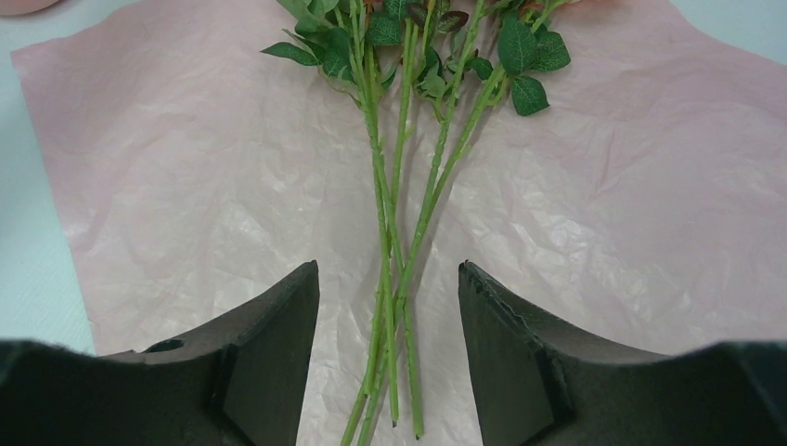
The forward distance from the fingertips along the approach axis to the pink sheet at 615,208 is 0.102 meters.
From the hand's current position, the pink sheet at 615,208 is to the right.
